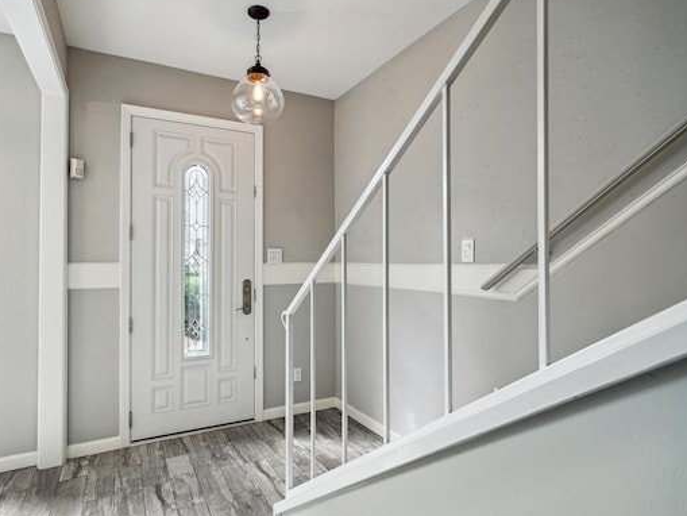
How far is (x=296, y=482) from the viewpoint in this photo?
2.20m

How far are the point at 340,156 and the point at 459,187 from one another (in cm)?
131

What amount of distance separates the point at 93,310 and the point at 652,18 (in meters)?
3.10

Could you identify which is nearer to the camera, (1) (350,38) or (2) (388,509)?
(2) (388,509)

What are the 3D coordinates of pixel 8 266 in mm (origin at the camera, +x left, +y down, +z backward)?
(1960, 51, -2227)

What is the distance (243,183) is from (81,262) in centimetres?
121

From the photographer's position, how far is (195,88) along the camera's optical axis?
9.37 ft

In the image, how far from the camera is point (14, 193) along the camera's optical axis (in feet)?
7.37

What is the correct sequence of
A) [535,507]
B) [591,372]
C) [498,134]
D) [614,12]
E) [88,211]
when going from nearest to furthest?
[591,372]
[535,507]
[614,12]
[498,134]
[88,211]

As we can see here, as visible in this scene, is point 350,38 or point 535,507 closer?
point 535,507

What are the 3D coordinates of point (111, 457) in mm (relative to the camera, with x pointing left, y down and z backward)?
(1457, 1247, -2395)

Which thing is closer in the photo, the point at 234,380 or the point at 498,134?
the point at 498,134

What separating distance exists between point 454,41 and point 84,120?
229cm

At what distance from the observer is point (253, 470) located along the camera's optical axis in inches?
90.2

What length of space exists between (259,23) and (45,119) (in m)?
1.37

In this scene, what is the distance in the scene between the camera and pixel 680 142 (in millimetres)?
1367

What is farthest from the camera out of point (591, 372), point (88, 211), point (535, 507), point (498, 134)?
point (88, 211)

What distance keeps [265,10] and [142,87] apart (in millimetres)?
1064

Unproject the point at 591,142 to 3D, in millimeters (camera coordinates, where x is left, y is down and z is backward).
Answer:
(-994, -463, -1710)

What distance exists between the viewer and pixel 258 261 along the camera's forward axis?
9.91 feet

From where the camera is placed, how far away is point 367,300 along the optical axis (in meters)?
2.96

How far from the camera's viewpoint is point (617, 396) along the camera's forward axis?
581mm

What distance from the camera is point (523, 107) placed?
1.97m
